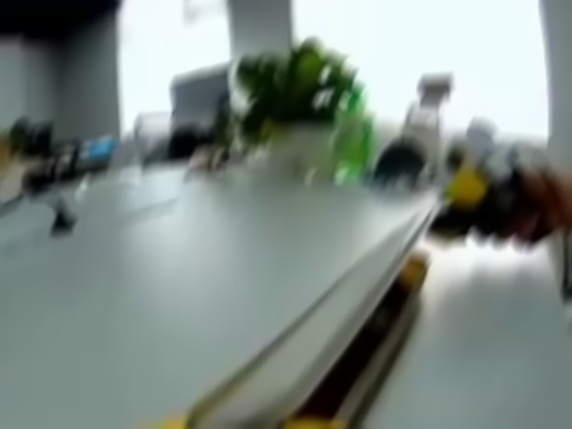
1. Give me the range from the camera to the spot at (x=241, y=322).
0.25m.
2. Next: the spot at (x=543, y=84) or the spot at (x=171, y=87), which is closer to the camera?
The spot at (x=543, y=84).
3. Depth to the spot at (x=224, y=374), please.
0.19m.
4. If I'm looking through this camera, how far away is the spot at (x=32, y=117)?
4.31m.
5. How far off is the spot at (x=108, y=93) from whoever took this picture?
4.19m.
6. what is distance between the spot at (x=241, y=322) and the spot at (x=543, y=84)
2.49m.
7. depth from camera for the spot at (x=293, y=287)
0.30m.
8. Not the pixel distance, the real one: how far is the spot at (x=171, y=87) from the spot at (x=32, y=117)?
2.66m.
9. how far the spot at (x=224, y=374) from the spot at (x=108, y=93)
4.78m.
